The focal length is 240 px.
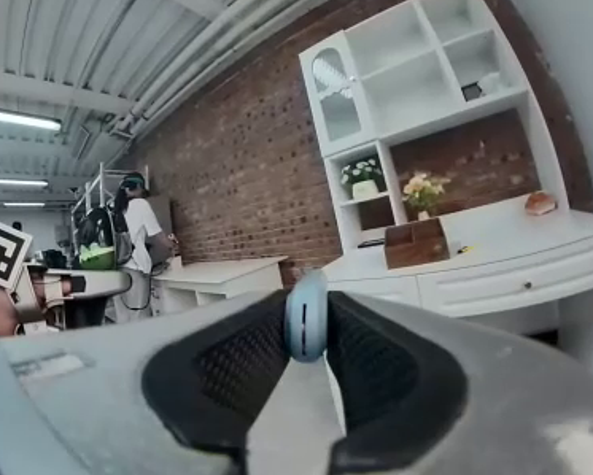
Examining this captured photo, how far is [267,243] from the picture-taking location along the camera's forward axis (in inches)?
74.01

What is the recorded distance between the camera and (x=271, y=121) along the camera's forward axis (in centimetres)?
168.8

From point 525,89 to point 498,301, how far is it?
0.824 m

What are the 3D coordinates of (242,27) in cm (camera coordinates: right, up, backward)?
(-45.8, 159.0, -137.7)

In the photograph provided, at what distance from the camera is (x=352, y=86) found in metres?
0.986

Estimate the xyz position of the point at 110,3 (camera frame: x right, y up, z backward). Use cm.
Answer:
(-162.3, 176.8, -108.2)

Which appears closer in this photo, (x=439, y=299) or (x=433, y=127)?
(x=439, y=299)

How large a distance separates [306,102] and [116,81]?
2.493 m

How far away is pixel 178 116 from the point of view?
2400mm

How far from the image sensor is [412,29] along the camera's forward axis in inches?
35.57

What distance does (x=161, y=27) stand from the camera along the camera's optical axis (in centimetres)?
150.7

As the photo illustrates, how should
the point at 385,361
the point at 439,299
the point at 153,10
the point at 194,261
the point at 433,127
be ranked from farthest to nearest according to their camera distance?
the point at 194,261
the point at 153,10
the point at 433,127
the point at 439,299
the point at 385,361

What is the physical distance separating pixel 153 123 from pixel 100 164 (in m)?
0.891

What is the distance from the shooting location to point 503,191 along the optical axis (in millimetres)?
970

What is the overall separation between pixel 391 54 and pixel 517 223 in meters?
1.095

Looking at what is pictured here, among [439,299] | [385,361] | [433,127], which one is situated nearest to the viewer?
[385,361]

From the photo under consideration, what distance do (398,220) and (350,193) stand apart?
36.0 centimetres

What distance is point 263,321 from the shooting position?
9.5 centimetres

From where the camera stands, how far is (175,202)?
8.441 feet

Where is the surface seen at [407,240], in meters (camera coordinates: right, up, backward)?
(0.387, -0.023, -0.805)

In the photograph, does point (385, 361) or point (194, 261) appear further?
point (194, 261)

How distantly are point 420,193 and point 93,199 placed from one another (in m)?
4.088

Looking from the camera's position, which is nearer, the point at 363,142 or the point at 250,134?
the point at 363,142
